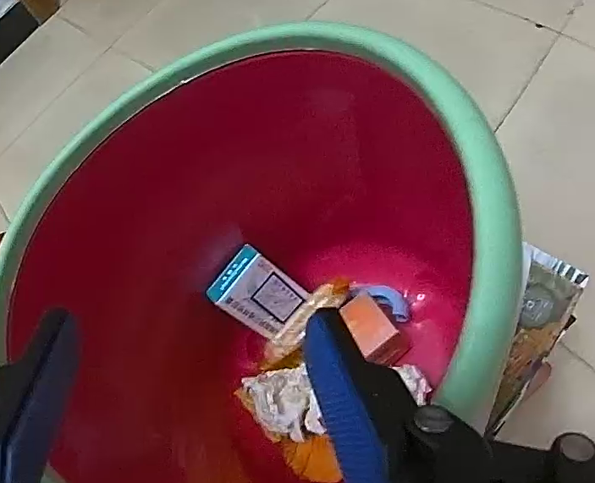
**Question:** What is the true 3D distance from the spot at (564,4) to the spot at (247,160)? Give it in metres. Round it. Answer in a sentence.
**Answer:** The actual distance between the spot at (564,4) and the spot at (247,160) is close to 0.88 metres.

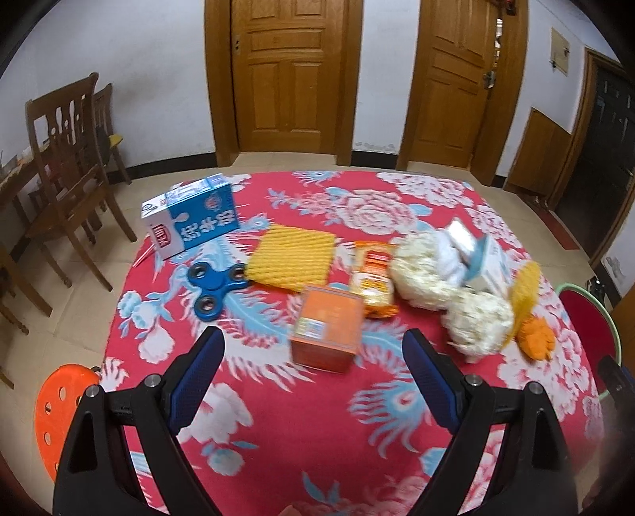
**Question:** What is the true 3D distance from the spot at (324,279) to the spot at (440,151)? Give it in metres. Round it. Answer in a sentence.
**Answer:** The actual distance between the spot at (324,279) and the spot at (440,151) is close to 2.17 metres.

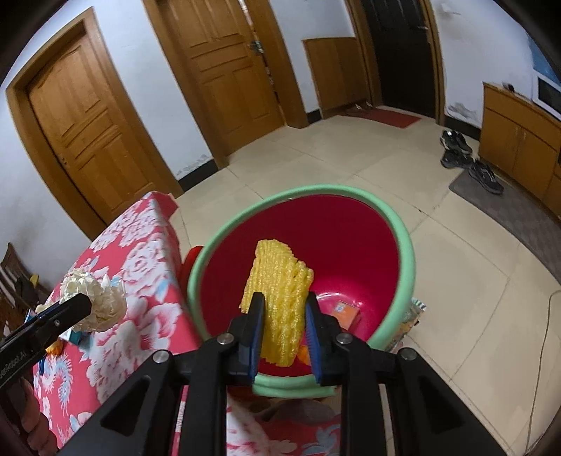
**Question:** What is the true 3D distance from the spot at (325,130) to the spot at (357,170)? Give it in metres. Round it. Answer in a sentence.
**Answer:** The actual distance between the spot at (325,130) and the spot at (357,170) is close to 0.78 metres.

